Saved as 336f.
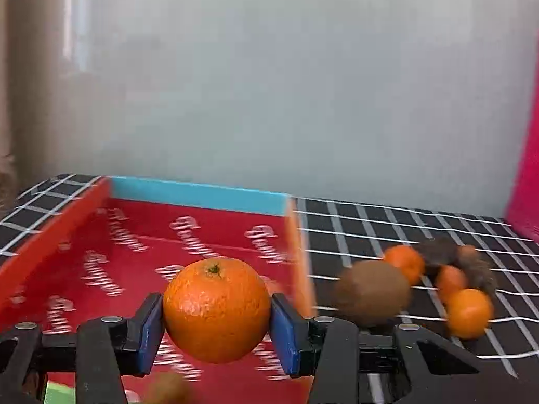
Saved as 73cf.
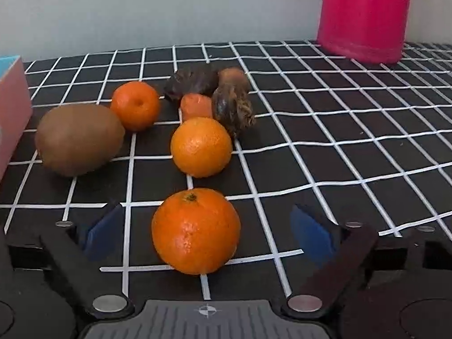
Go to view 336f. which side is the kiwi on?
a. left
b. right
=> b.
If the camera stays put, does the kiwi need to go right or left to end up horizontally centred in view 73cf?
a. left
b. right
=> b.
